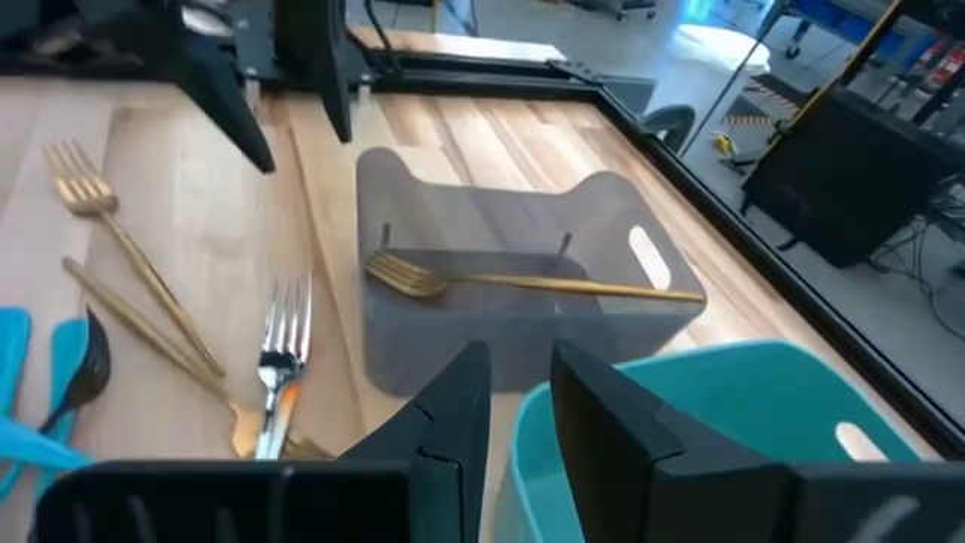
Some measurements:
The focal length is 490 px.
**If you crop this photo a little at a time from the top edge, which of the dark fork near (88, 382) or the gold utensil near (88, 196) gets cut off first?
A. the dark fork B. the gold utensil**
B

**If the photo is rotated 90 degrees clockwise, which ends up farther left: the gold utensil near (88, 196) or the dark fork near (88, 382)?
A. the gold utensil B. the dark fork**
B

